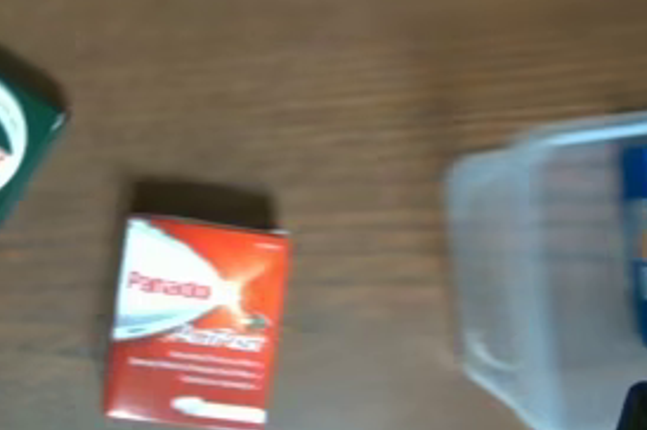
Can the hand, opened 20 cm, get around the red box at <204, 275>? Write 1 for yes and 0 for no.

1

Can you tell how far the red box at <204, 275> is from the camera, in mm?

339

